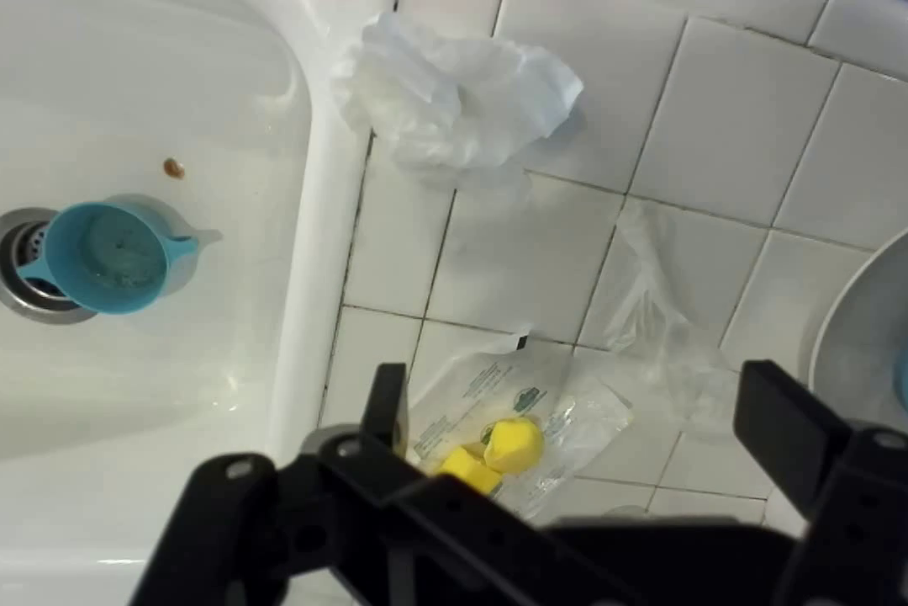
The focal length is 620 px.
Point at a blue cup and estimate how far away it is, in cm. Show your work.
Pixel: (117, 260)
Edges: (77, 305), (144, 205)
Span in pixels = √((144 - 77)² + (305 - 205)²) = 120 px
Real span ≈ 9.7 cm
Depth = focal length · real span / span in pixels = 620 · 9.7 / 120 = 50.1 cm
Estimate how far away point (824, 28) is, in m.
0.376
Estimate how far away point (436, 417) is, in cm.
44.3
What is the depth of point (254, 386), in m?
0.601
